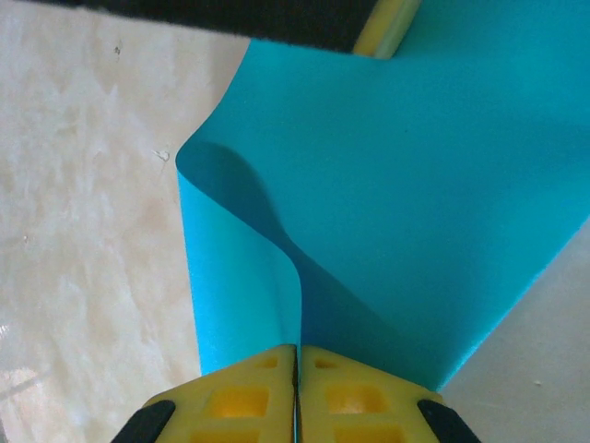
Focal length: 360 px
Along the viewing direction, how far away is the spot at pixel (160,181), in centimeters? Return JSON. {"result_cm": 13.2}
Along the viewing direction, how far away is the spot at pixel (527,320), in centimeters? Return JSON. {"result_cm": 7.3}
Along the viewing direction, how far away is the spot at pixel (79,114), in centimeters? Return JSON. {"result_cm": 16.2}
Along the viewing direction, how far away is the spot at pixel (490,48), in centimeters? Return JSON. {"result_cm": 7.4}
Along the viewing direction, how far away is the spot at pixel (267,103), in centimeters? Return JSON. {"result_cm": 10.3}
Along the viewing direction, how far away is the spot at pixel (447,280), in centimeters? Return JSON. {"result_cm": 7.7}
